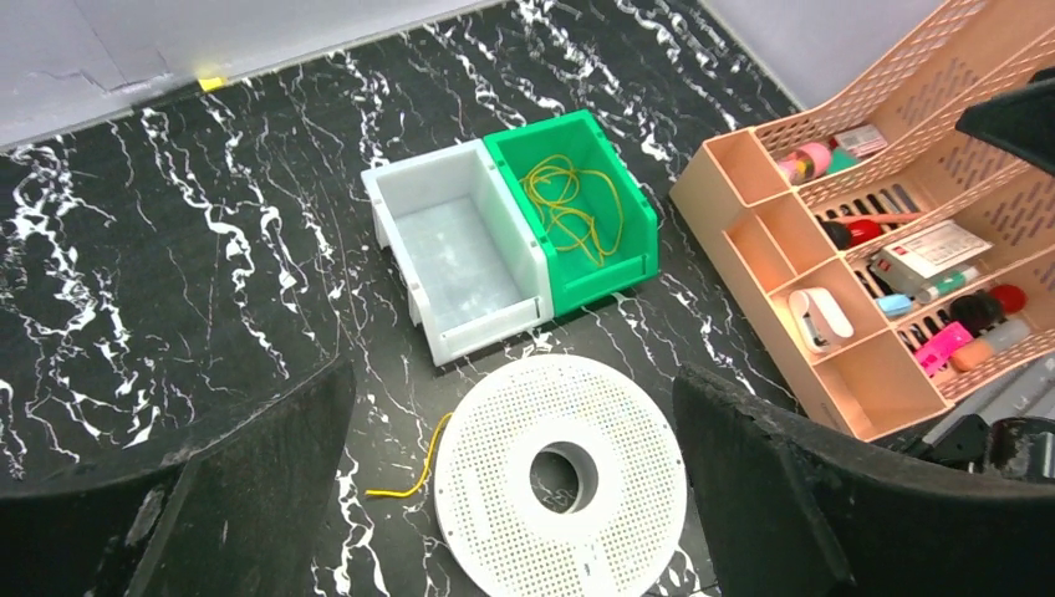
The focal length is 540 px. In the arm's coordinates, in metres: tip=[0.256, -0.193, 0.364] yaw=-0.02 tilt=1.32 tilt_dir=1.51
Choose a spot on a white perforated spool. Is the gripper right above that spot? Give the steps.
White perforated spool: at (559, 404)
Where the gripper would land: (449, 485)
Offset right in the image ≈ 0.086 m
Offset up in the image ≈ 0.065 m
Image right, in the arm's axes = (cos(yaw), sin(yaw)) = (cos(-0.02), sin(-0.02)) = (1.000, -0.020)
Image up, in the arm's axes = (-sin(yaw), cos(yaw)) = (0.020, 1.000)
Move = offset right × image right + offset up × image up = 0.086 × (1.000, -0.020) + 0.065 × (0.020, 1.000) = (0.087, 0.063) m
Goal = tip + move = (0.256, -0.193) + (0.087, 0.063) = (0.343, -0.130) m
Length of the move = √(0.087² + 0.063²) = 0.107 m
Lined up (within 0.02 m)? 0.107 ≥ 0.02, so no
